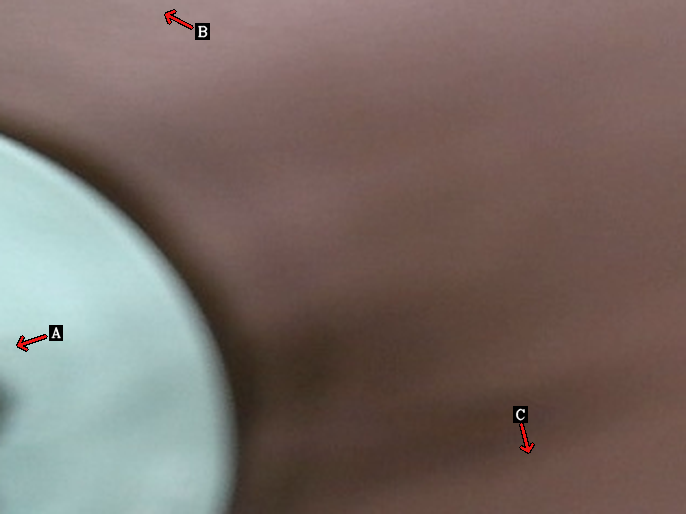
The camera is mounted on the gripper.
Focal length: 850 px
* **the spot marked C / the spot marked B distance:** 18.3 centimetres
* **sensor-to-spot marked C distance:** 29.0 centimetres
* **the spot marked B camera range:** 24.8 centimetres
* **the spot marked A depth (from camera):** 26.8 centimetres
